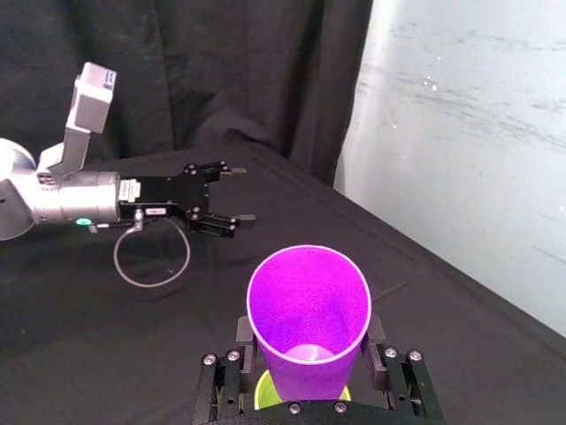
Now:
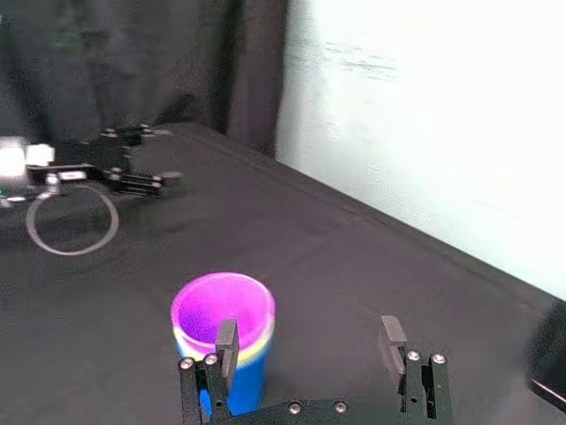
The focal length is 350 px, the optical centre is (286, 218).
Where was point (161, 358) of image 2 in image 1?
hidden
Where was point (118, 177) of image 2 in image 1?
[198, 217]
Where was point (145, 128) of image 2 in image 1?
[224, 166]
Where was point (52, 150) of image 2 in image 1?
[139, 185]
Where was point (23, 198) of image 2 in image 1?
[107, 225]
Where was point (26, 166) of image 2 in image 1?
[119, 202]
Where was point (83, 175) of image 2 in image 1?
[165, 212]
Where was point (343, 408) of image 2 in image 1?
on the gripper
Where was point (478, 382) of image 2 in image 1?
out of view
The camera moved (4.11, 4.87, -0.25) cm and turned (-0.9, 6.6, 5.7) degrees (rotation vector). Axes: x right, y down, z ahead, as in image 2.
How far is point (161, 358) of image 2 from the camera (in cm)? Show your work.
Same point in image 1: hidden, so can't triangulate
Depth ≈ 31.2 cm
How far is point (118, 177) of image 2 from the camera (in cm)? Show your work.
Same point in image 1: (198, 217)
Lens distortion: small
Without the rotation = (198, 217) rotated by (0.9, -6.6, -5.7) degrees = (154, 222)
Parallax in y = 222 − 177 = 45 px
Pixels from centre = 222 − 218 = 4 px
Depth = (focal length × move down − pixels from centre × move ahead) / parallax = (350 × 4.87 − 4 × (-0.25)) / 45 = (1704.5 − (-1)) / 45 = 1705.5 / 45 = 37.9 cm
